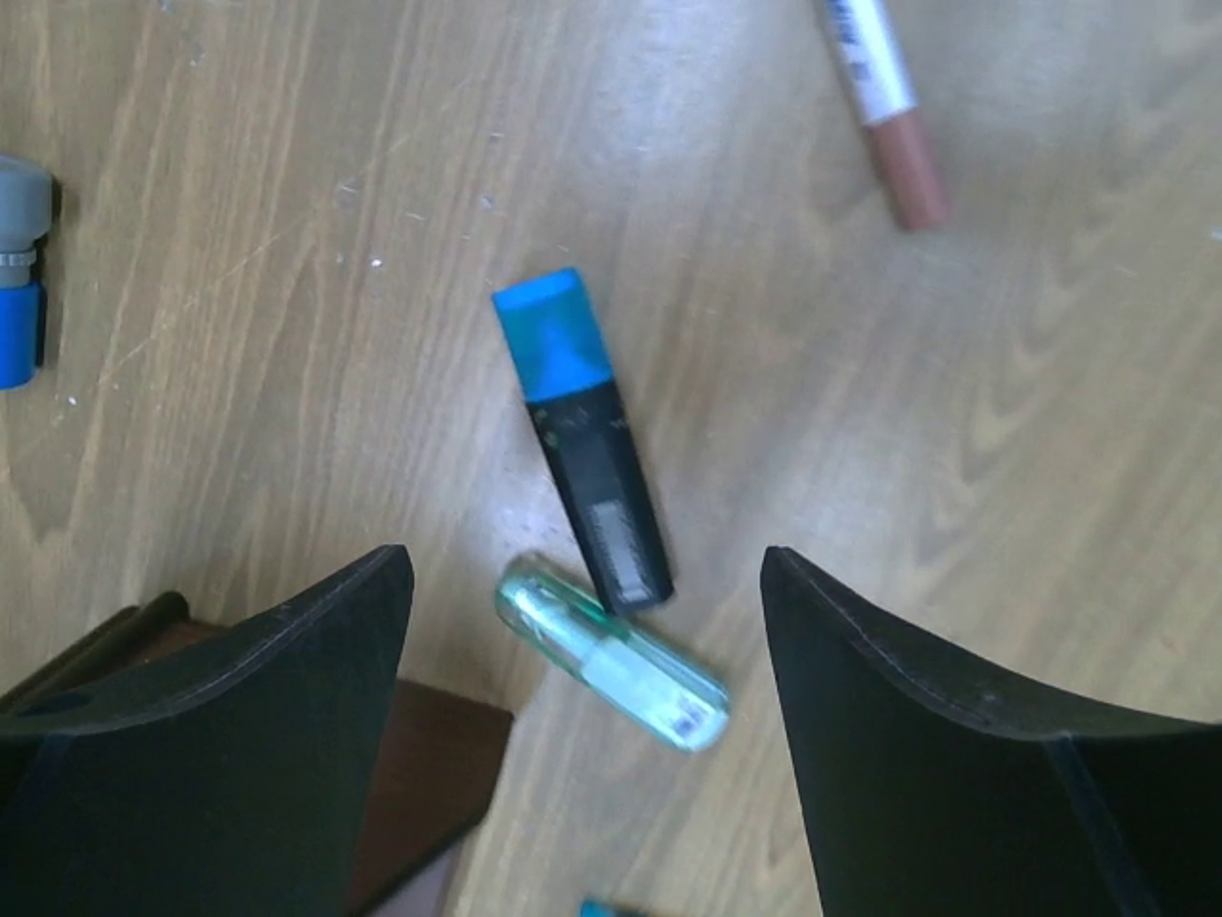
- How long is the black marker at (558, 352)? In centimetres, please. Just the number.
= 10.3
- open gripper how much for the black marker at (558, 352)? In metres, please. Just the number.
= 0.025
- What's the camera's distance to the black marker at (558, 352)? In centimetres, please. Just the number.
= 20.8
